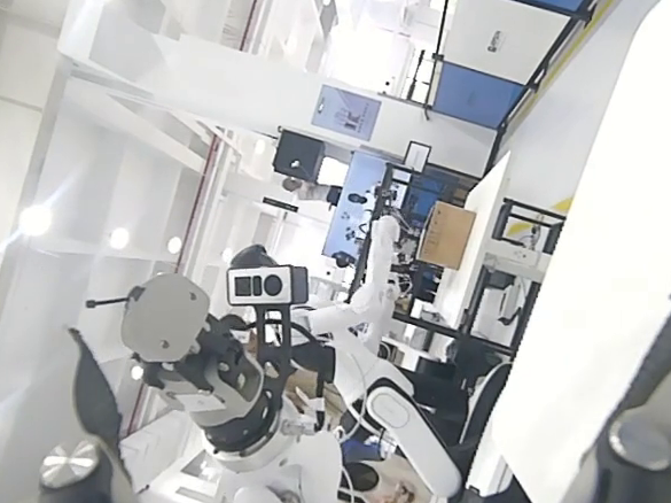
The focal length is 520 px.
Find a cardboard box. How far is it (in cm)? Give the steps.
Pixel: (449, 225)
Endpoints: (436, 265), (456, 206)
Apparent size = √((456 - 436)² + (265 - 206)²) = 62 px
Physical size ≈ 23.3 cm
Depth = focal length × physical size / apparent size = 520 × 23.3 / 62 = 195.4 cm
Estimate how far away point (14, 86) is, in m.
2.858
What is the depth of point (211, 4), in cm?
404.2
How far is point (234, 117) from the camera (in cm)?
381.0
